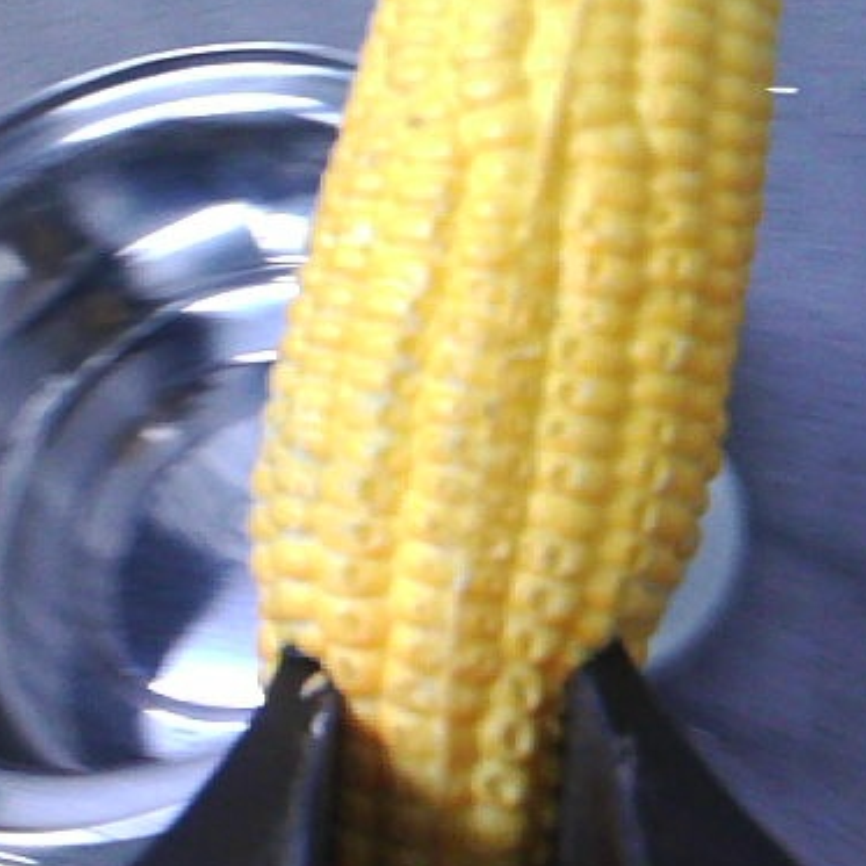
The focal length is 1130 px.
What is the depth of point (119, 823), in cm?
22.7
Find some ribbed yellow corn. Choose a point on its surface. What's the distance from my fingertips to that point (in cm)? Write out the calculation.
Where the fingertips would meet: pixel (431, 718), depth: about 11.7 cm
Ribbed yellow corn: pixel (491, 458), depth: about 9.0 cm
Ahead = object depth - fingertip depth = 9.0 - 11.7 = -2.7 cm
Right of the fingertips: about 0.5 cm
Down from the fingertips: about -2.8 cm
Distance = sqrt(ahead^2 + right^2 + down^2) = sqrt((-2.7)^2 + 0.5^2 + (-2.8)^2) = 3.9 cm
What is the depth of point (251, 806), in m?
0.082
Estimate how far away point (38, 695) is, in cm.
35.1
